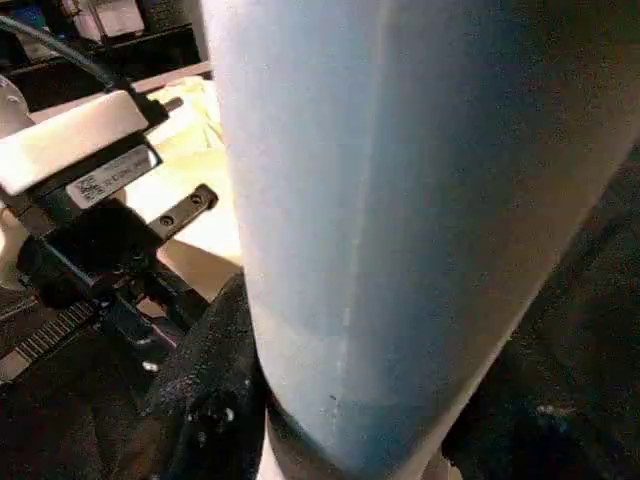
How far does the spot at [486, 441] sit from the spot at [356, 64]? [inches] Round it.
approx 3 inches
How far does the spot at [355, 314] sit from the spot at [397, 157]? [inches] Round it.
approx 1 inch
How far does the leg at [400, 200] sit from the spot at [176, 384]? [inches] Round it.
approx 2 inches
How far does the camera sit from the spot at [355, 314]? [inches] Round it.
Estimated at 2 inches.
distance camera the spot at [537, 419]
[inches] Round it.
About 3 inches from the camera.
Find the depth of the spot at [486, 441]. [inches] Round it.
It's 3 inches away.
Which of these two is further from the camera: the leg at [400, 200], the spot at [522, 383]?
Looks like the spot at [522, 383].
How much more depth does the spot at [176, 384] have than the spot at [397, 157]? [inches] Round it.
Close to 1 inch.
